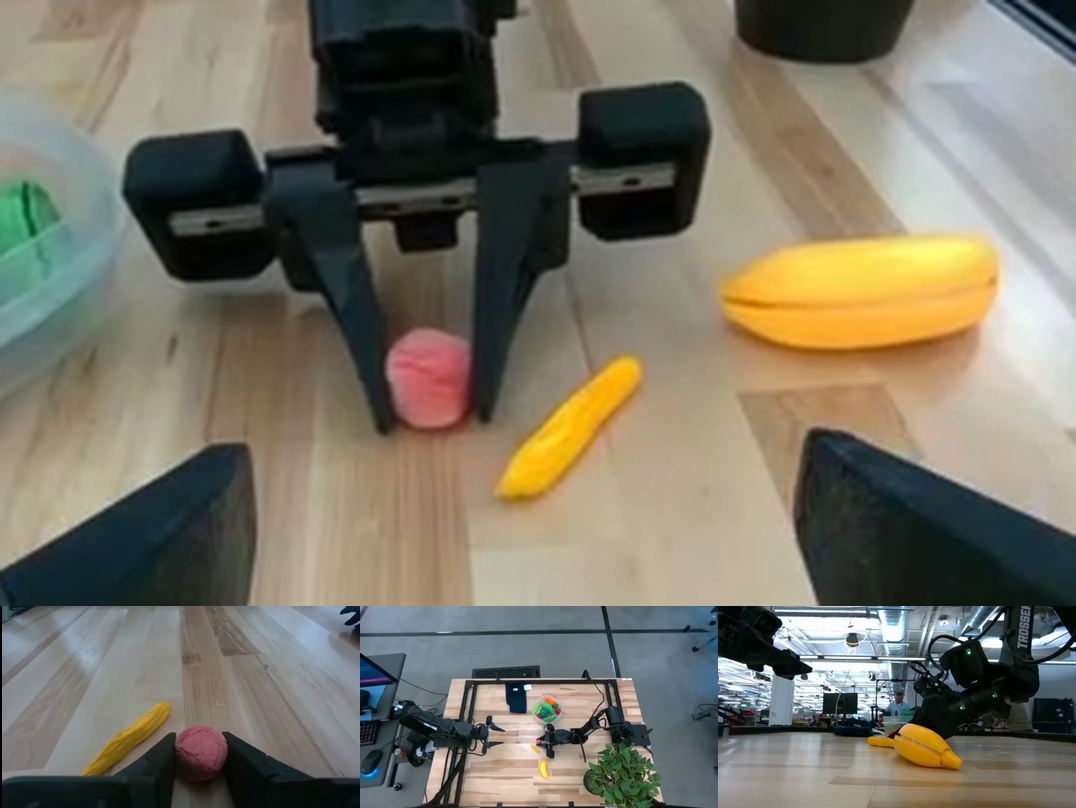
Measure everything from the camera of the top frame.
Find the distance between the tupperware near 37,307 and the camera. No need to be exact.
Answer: 30 cm
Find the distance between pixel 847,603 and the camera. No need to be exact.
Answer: 10 cm
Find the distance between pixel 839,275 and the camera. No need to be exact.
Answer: 34 cm
